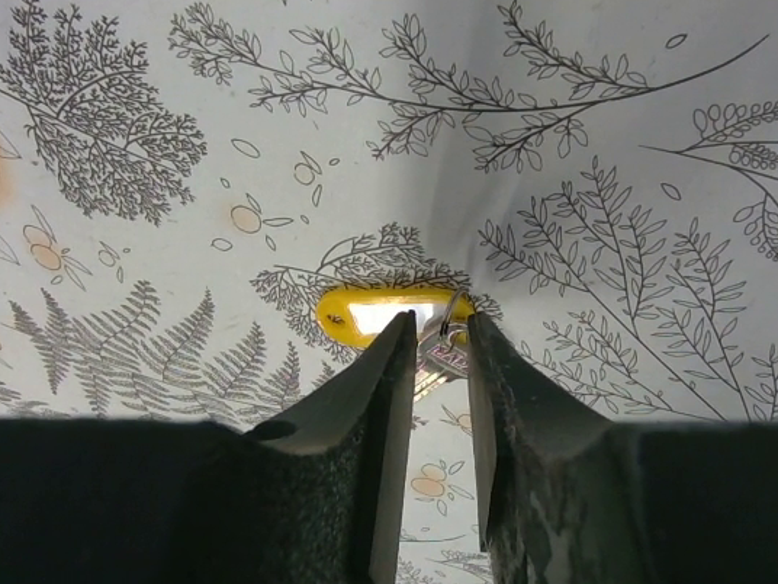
Horizontal alignment with the yellow-tagged key at column 354, row 317 requires moving which way, left or right? Format: JSON Answer: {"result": "left"}
how far away is the yellow-tagged key at column 354, row 317 from the camera in this shot
Use centimeters. Roughly is fine. Format: JSON Answer: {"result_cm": 17}
